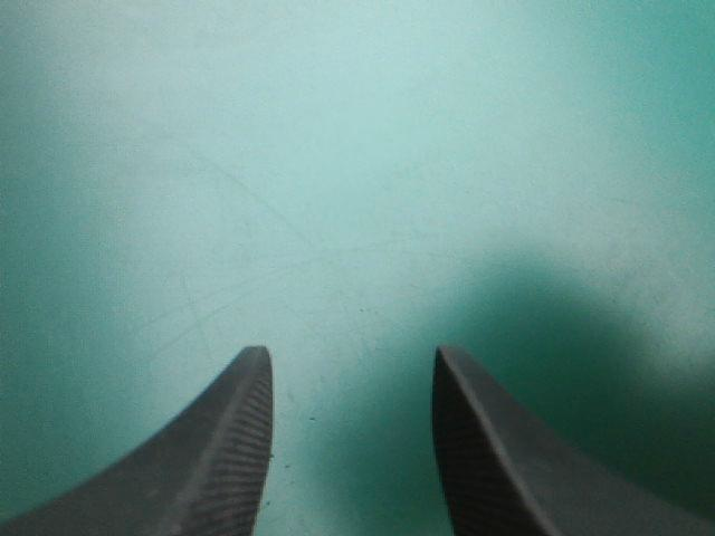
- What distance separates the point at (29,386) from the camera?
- I'd estimate 30.4 centimetres.
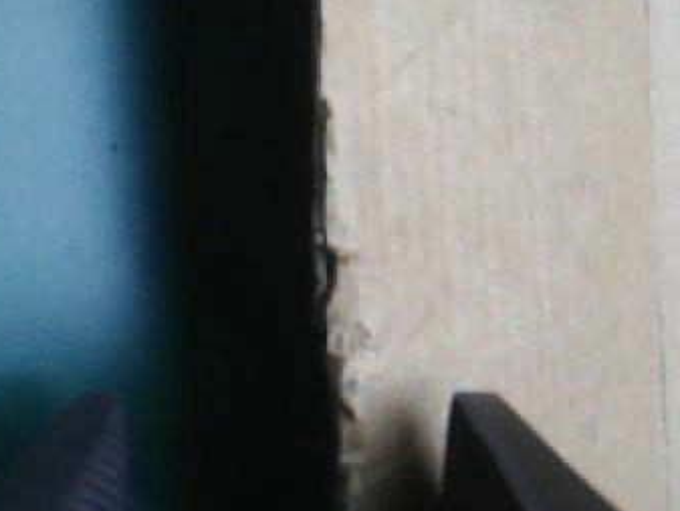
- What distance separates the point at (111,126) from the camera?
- I'd estimate 13.1 centimetres.
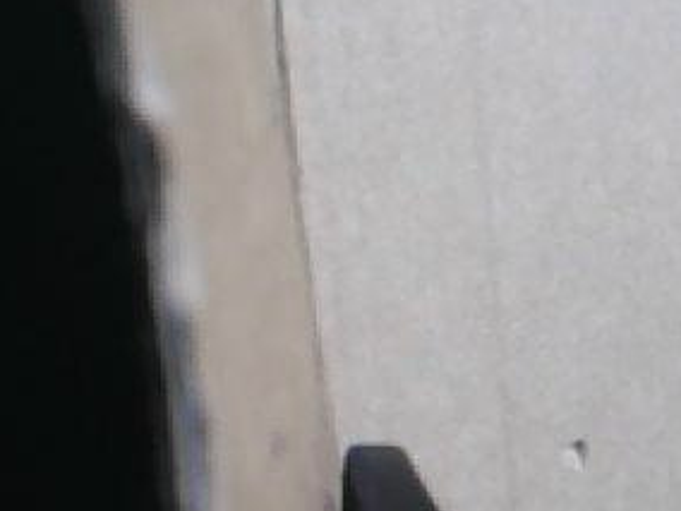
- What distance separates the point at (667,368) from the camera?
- I'd estimate 18.7 centimetres.
